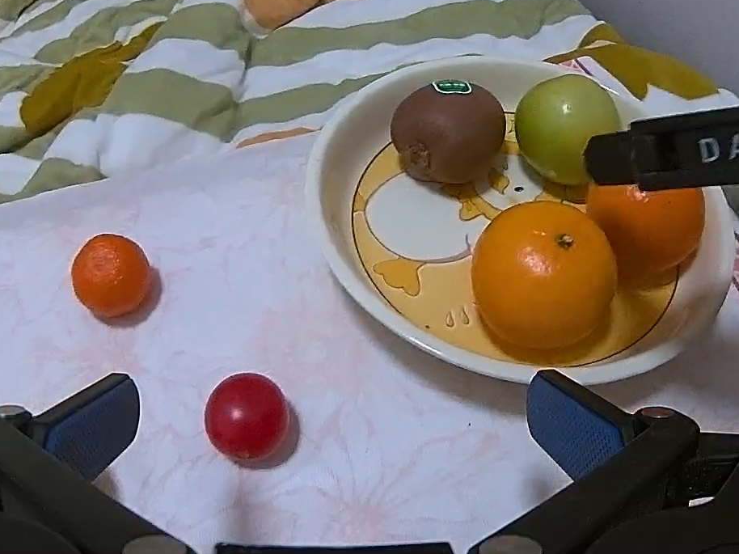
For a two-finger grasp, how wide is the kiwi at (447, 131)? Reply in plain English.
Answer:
The kiwi at (447, 131) has a width of 5.6 centimetres.
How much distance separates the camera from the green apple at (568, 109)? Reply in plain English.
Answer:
Along the camera's viewing axis, the green apple at (568, 109) is 26.7 centimetres out.
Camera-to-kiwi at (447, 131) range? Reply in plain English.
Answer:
The distance between the lens and the kiwi at (447, 131) is 27.5 centimetres.
